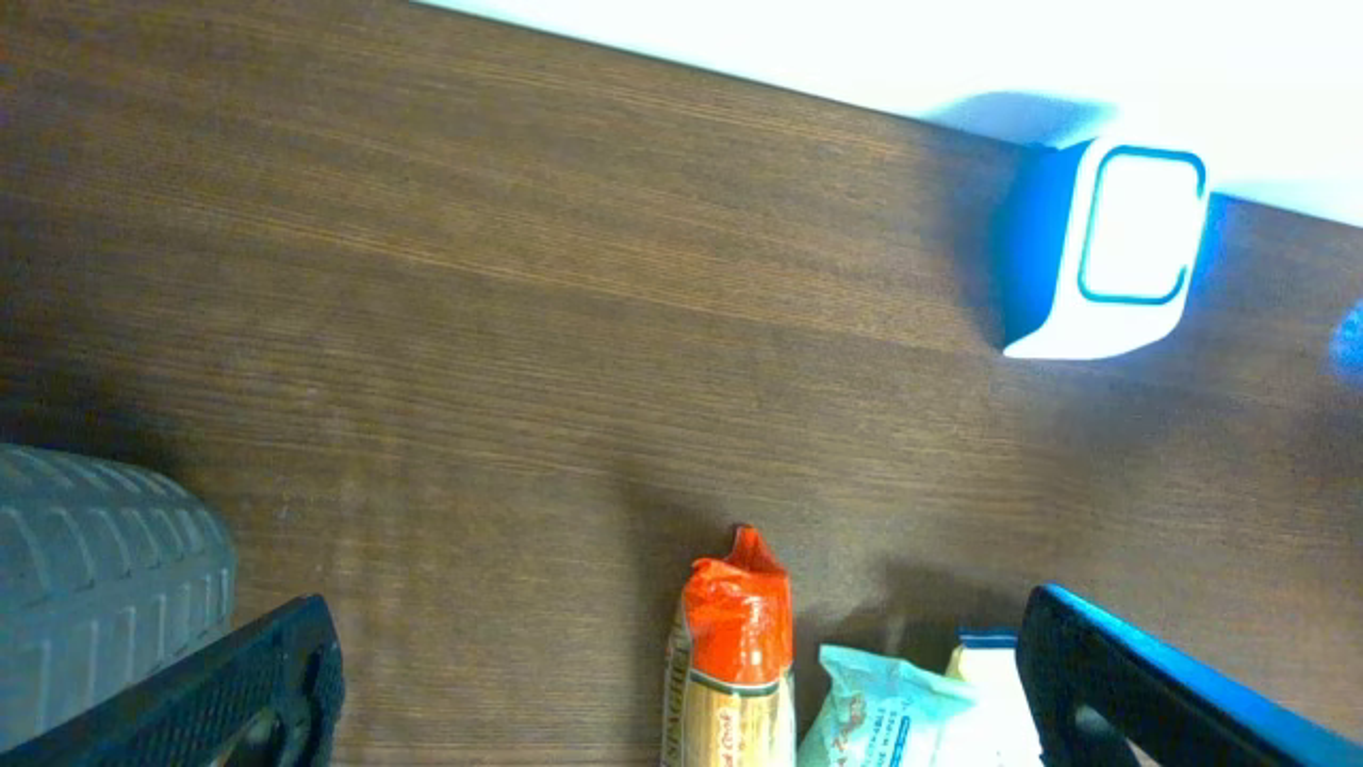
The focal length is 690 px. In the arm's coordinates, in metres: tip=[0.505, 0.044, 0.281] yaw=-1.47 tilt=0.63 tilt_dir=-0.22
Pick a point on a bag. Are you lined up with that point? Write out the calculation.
Bag: pixel (731, 646)
Spot straight below the gripper: (562, 517)
Gap right in the image ≈ 0.079 m
Gap up in the image ≈ -0.058 m
Image right, in the arm's axes = (cos(yaw), sin(yaw)) = (cos(-1.47), sin(-1.47)) = (0.101, -0.995)
Image up, in the arm's axes = (-sin(yaw), cos(yaw)) = (0.995, 0.101)
Move = gap right × image right + gap up × image up = 0.079 × (0.101, -0.995) + (-0.058) × (0.995, 0.101) = (-0.050, -0.084) m
New position = tip + move = (0.505, 0.044) + (-0.050, -0.084) = (0.455, -0.040) m
Distance to move = √((-0.050)² + (-0.084)²) = 0.098 m
Lined up (within 0.02 m)? 0.098 ≥ 0.02, so no
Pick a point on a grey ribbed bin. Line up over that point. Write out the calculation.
Grey ribbed bin: pixel (116, 546)
Spot straight below the gripper: (562, 517)
Gap right in the image ≈ -0.156 m
Gap up in the image ≈ -0.004 m
Image right, in the arm's axes = (cos(yaw), sin(yaw)) = (cos(-1.47), sin(-1.47)) = (0.101, -0.995)
Image up, in the arm's axes = (-sin(yaw), cos(yaw)) = (0.995, 0.101)
Move = gap right × image right + gap up × image up = -0.156 × (0.101, -0.995) + (-0.004) × (0.995, 0.101) = (-0.020, 0.155) m
New position = tip + move = (0.505, 0.044) + (-0.020, 0.155) = (0.485, 0.199) m
Distance to move = √((-0.020)² + 0.155²) = 0.156 m
Lined up already (within 0.02 m)? 0.156 ≥ 0.02, so no
